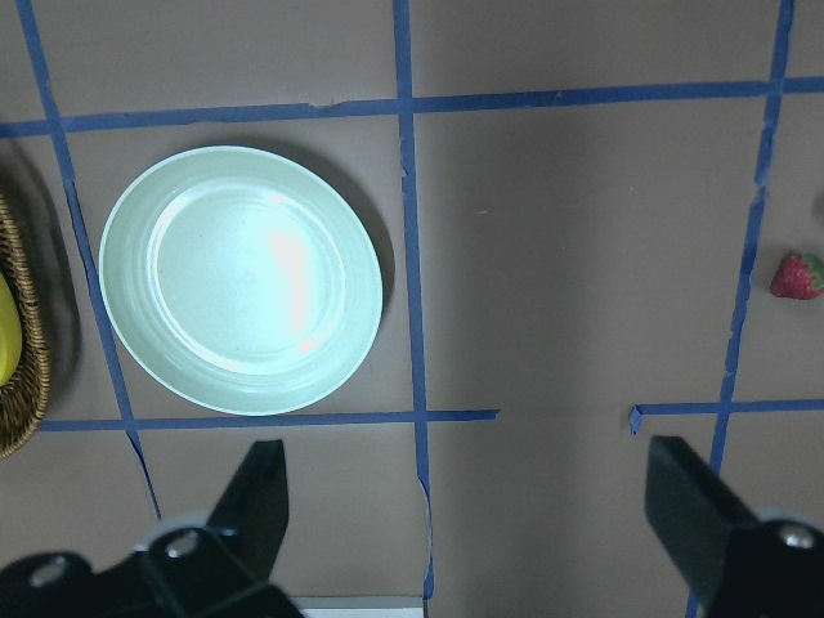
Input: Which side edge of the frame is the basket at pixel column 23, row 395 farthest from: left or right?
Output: Right
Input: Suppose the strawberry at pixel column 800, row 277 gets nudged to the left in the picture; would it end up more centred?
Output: Yes
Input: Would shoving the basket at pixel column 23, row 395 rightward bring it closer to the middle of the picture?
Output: Yes
